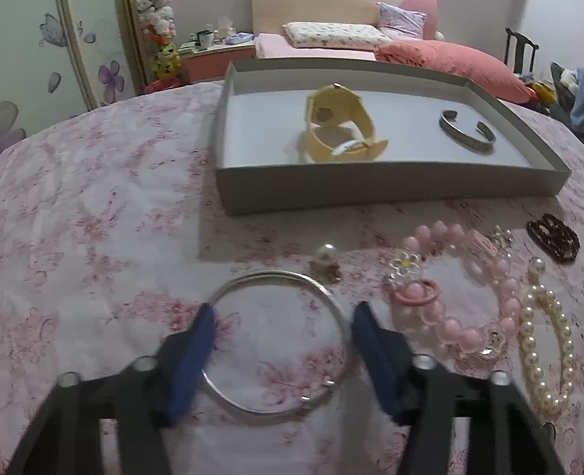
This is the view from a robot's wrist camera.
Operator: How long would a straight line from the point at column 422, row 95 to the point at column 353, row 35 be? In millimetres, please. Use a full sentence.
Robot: In the real scene, the point at column 422, row 95 and the point at column 353, row 35 are separated by 1530 mm, point to point.
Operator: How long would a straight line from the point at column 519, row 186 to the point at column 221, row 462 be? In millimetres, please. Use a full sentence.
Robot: In the real scene, the point at column 519, row 186 and the point at column 221, row 462 are separated by 267 mm, point to point.
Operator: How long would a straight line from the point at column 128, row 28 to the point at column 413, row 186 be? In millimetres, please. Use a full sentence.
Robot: In the real scene, the point at column 128, row 28 and the point at column 413, row 186 are separated by 2160 mm, point to point.
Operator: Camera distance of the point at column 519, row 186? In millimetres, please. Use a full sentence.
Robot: Relative to the camera, the point at column 519, row 186 sits at a depth of 169 mm.
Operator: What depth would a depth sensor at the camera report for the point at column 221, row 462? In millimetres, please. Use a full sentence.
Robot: The point at column 221, row 462 sits 81 mm from the camera.
